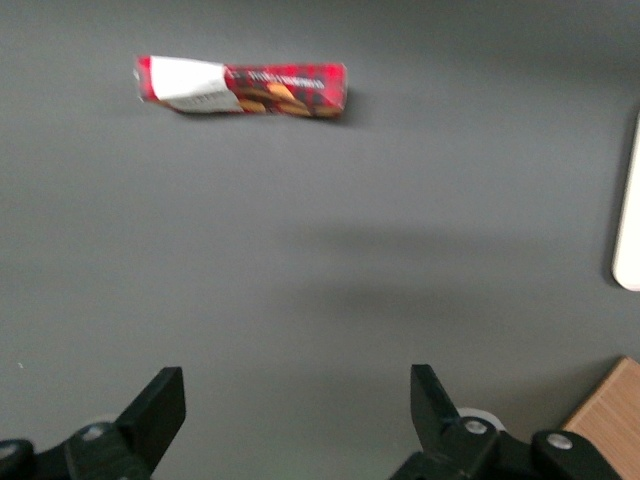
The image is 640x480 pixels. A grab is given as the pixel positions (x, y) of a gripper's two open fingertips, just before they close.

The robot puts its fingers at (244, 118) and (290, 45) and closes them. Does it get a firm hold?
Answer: Yes

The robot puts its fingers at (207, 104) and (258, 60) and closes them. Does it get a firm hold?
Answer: No

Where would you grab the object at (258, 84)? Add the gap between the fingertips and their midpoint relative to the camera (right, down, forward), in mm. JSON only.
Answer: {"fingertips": [[229, 45], [236, 117]], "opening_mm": 72, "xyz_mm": [-96, -174, 413]}

